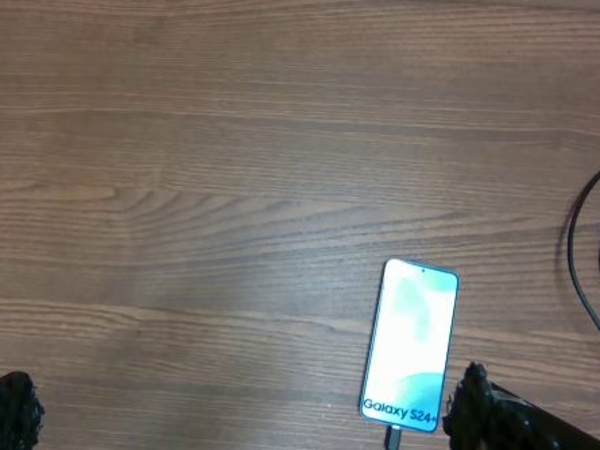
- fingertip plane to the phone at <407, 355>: 26.7 cm
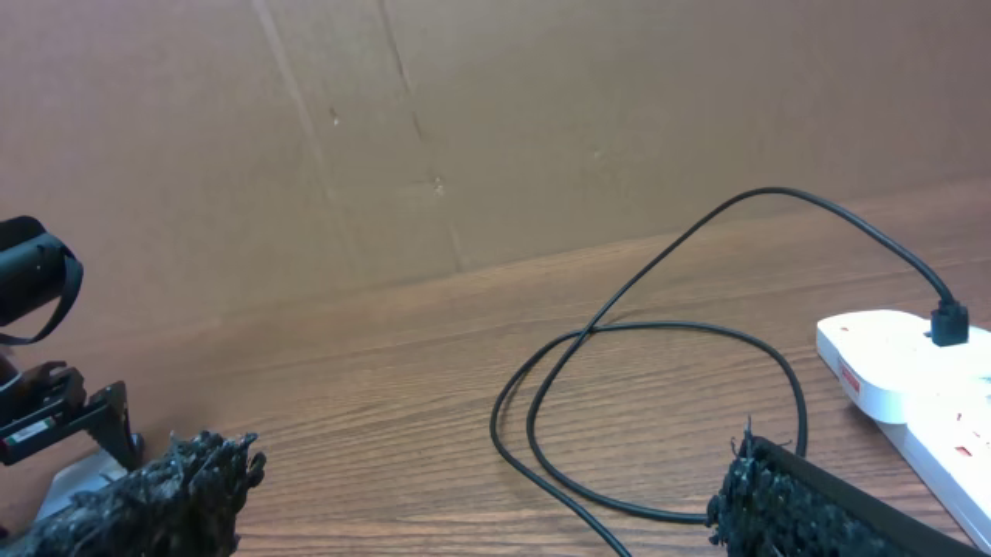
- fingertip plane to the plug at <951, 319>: 15.3 cm
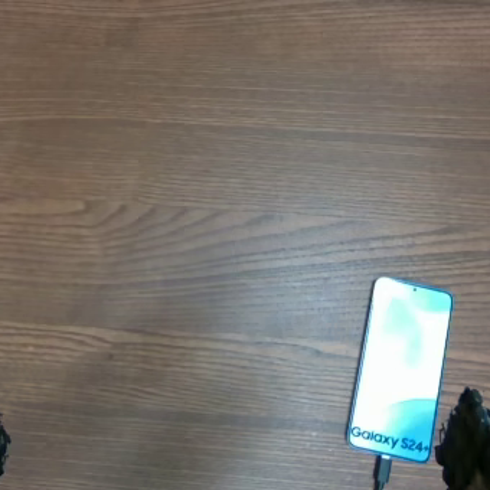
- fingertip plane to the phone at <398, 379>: 26.7 cm
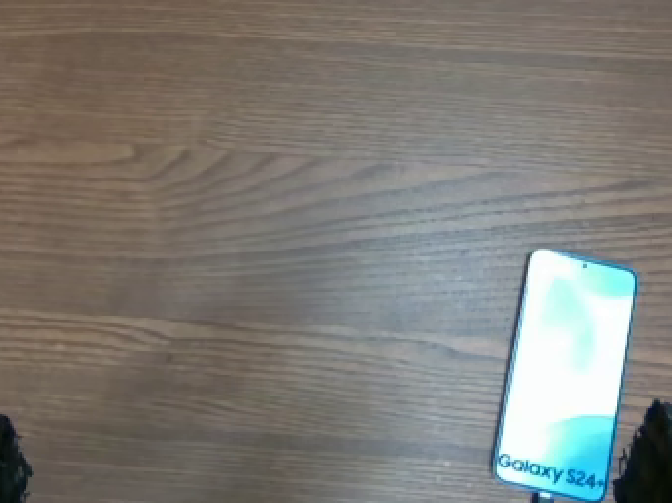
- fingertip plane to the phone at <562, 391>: 26.6 cm
